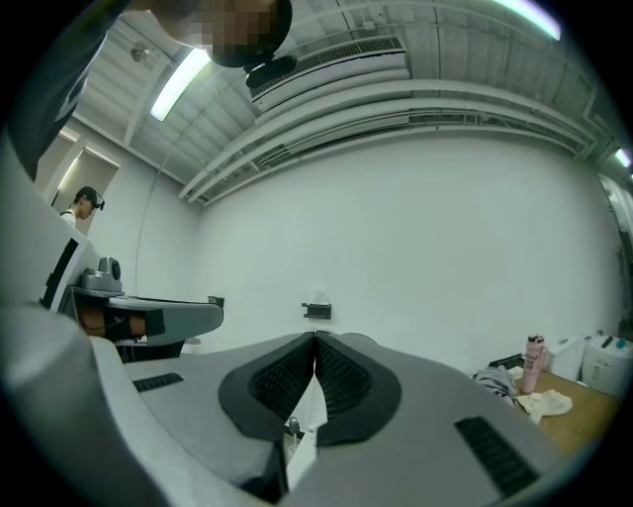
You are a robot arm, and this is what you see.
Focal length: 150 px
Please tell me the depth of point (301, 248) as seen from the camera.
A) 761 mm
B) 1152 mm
B)
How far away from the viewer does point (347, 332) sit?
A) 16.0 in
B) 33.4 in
B)
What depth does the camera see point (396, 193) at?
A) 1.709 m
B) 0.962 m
B)
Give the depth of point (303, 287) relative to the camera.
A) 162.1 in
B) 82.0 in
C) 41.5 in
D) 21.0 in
C)
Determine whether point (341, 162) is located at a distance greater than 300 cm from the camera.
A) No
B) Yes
A)
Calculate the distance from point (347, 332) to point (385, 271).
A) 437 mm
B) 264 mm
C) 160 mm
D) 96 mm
A)
